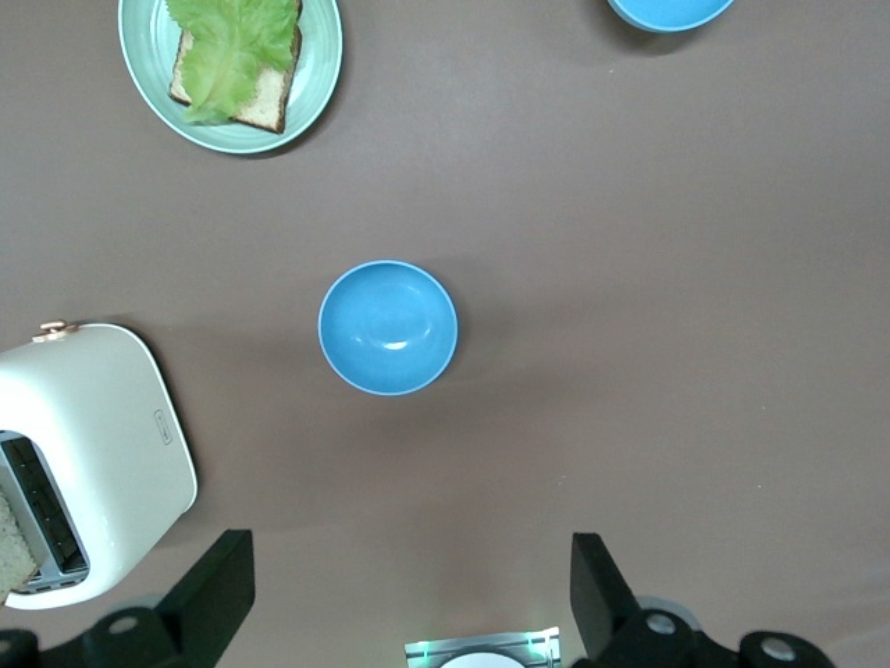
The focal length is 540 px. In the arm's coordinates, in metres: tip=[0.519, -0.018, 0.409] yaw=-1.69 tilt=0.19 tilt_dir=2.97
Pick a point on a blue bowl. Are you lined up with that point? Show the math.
Blue bowl: at (387, 319)
Going straight down, the gripper lands at: (441, 295)
Offset right in the image ≈ -0.057 m
Offset up in the image ≈ -0.029 m
Image right, in the arm's axes = (cos(yaw), sin(yaw)) = (cos(-1.69), sin(-1.69)) = (-0.119, -0.993)
Image up, in the arm's axes = (-sin(yaw), cos(yaw)) = (0.993, -0.119)
Move = offset right · image right + offset up · image up = -0.057 · (-0.119, -0.993) + (-0.029) · (0.993, -0.119) = (-0.022, 0.060) m
Target = tip + move = (0.519, -0.018) + (-0.022, 0.060) = (0.497, 0.042) m
Length of the move = √((-0.022)² + 0.060²) = 0.064 m
Lined up (within 0.02 m)? 0.064 ≥ 0.02, so no
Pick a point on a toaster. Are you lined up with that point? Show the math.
Toaster: at (98, 469)
Going straight down, the gripper lands at: (441, 295)
Offset right in the image ≈ -0.295 m
Offset up in the image ≈ -0.122 m
Image right, in the arm's axes = (cos(yaw), sin(yaw)) = (cos(-1.69), sin(-1.69)) = (-0.119, -0.993)
Image up, in the arm's axes = (-sin(yaw), cos(yaw)) = (0.993, -0.119)
Move = offset right · image right + offset up · image up = -0.295 · (-0.119, -0.993) + (-0.122) · (0.993, -0.119) = (-0.086, 0.307) m
Target = tip + move = (0.519, -0.018) + (-0.086, 0.307) = (0.433, 0.289) m
Length of the move = √((-0.086)² + 0.307²) = 0.319 m
Lined up (within 0.02 m)? 0.319 ≥ 0.02, so no
